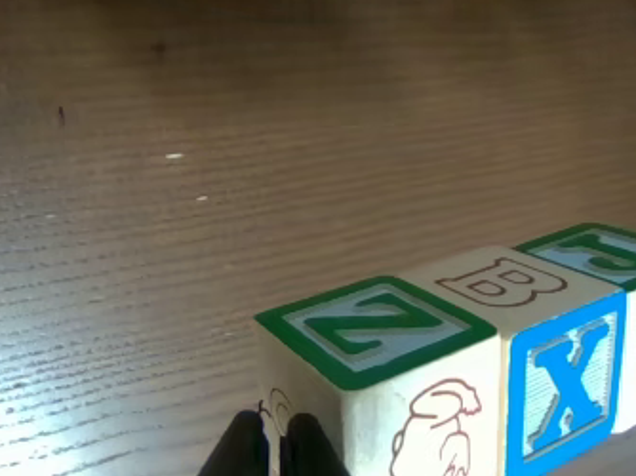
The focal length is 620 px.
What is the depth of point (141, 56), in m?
0.196
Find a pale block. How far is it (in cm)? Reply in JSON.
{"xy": [553, 311], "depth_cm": 10.1}
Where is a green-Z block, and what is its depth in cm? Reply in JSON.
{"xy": [376, 328], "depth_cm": 10.0}
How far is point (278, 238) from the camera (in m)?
0.230
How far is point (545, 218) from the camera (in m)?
0.296
